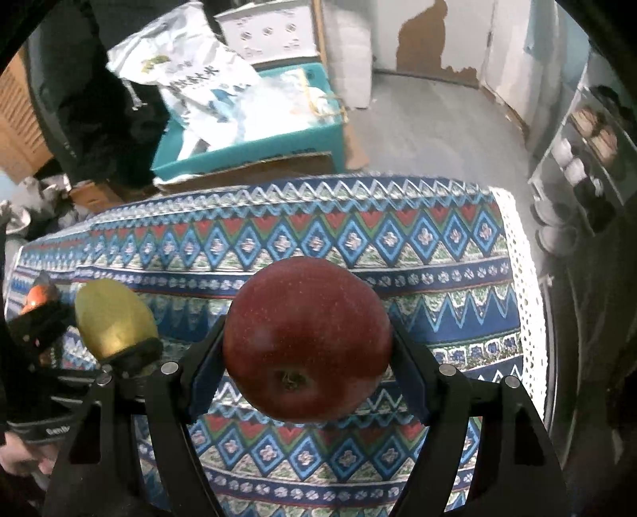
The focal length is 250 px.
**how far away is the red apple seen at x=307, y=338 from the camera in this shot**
7.3cm

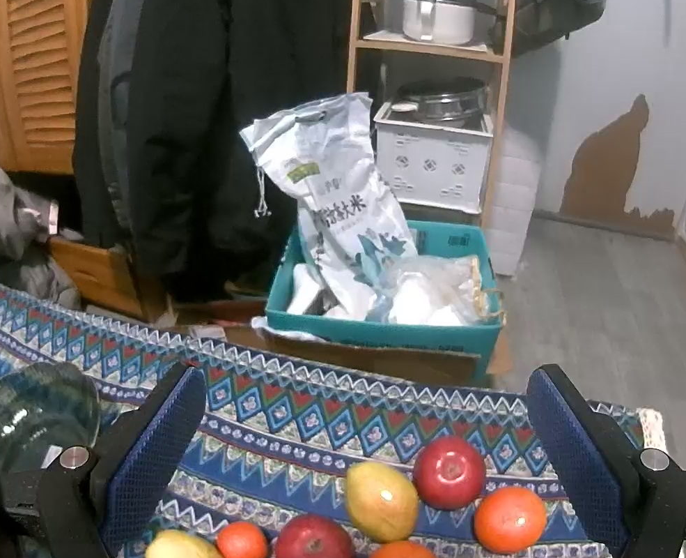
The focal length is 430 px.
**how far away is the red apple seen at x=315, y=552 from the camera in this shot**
29.5cm

